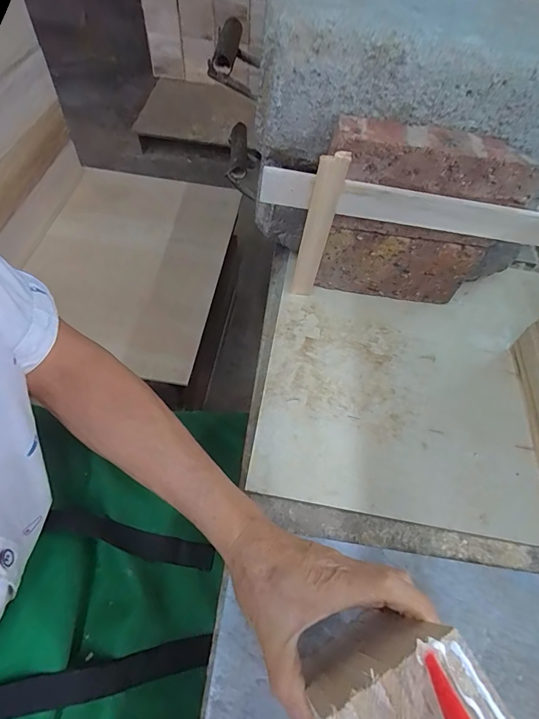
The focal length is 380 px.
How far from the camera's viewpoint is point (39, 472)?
29.3 cm

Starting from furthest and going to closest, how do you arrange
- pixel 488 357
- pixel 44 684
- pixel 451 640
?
1. pixel 488 357
2. pixel 44 684
3. pixel 451 640

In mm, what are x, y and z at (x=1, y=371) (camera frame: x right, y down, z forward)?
(-184, 9, 262)

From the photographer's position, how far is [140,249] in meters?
0.886

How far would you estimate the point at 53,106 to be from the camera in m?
0.816

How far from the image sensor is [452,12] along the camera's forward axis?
351mm

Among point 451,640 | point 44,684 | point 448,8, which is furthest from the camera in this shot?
point 448,8

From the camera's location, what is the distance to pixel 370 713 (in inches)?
6.83

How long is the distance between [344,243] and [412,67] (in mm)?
171

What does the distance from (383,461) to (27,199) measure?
86.6cm

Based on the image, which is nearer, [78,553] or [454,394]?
[78,553]

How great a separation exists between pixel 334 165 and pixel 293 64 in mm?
92

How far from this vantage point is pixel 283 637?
0.243 metres

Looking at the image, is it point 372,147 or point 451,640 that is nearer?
point 451,640

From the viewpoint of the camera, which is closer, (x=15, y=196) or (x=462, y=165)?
(x=462, y=165)

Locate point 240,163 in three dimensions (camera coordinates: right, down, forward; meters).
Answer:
(-0.038, -0.257, 0.499)

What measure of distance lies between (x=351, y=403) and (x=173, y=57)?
2.355 metres

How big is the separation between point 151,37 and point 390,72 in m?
2.280

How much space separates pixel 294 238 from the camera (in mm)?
511

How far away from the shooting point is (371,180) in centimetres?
38.0

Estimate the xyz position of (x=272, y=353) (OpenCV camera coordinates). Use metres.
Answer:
(0.004, -0.007, 0.458)

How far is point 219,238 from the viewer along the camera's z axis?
3.122ft

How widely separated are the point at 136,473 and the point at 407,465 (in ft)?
0.871
